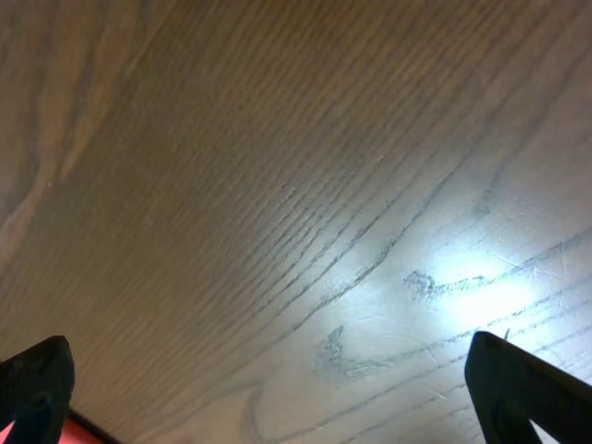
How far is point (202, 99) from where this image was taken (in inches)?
7.78

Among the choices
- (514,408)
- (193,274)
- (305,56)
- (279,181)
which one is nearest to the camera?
(514,408)

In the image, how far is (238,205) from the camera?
21.7 centimetres

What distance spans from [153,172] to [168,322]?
102mm

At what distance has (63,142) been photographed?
0.216 meters

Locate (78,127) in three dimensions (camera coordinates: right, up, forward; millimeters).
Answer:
(-120, 52, 211)

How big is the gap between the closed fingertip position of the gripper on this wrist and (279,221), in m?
0.128

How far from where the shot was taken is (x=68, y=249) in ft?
0.800

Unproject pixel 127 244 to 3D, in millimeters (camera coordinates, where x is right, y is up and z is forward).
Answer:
(-103, -14, 237)

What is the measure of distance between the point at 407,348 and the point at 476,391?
0.151 meters

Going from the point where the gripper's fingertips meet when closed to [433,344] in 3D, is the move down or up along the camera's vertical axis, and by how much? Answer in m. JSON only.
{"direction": "down", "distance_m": 0.036}

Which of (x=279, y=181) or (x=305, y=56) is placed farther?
(x=279, y=181)

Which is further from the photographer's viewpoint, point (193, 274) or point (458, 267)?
point (193, 274)

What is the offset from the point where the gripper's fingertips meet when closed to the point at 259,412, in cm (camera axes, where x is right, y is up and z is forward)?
(-1.8, -9.8, 18.1)

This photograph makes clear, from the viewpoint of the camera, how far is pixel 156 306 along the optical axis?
0.828 feet

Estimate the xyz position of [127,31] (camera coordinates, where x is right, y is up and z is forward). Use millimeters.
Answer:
(-83, 93, 189)

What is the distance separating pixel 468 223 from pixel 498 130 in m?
0.047

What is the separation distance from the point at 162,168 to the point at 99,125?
0.041m

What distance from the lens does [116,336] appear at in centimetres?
26.7

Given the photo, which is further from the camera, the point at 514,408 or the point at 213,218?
the point at 213,218

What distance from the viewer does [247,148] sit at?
205 mm

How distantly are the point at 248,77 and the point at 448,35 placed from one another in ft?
0.295

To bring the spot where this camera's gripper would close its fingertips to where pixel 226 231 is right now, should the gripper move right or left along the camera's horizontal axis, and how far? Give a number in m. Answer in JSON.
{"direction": "left", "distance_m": 0.032}

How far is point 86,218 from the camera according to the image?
234 millimetres

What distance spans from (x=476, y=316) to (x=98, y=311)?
9.24 inches

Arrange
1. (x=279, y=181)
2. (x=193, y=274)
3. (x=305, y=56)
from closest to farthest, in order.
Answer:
(x=305, y=56) < (x=279, y=181) < (x=193, y=274)

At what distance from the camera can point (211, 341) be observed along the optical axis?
25.7 cm
